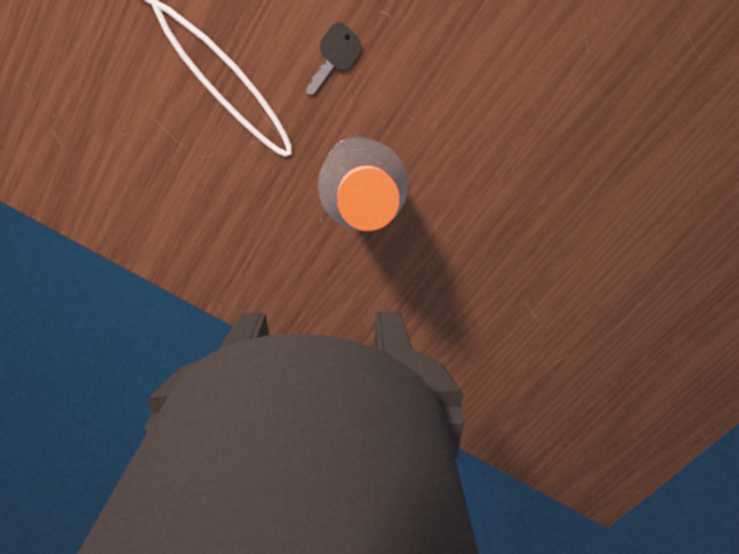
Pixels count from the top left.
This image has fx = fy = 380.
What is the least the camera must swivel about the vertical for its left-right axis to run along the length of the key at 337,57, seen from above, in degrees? Roughly 50°.
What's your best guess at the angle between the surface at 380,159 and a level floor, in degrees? Roughly 66°.
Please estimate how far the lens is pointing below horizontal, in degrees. Roughly 68°.
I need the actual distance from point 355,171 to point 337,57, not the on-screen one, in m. Roughly 0.164 m.
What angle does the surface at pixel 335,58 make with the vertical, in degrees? Roughly 89°.
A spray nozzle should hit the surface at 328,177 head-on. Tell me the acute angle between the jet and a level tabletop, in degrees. Roughly 25°.
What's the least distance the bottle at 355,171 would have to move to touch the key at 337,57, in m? Roughly 0.041 m.
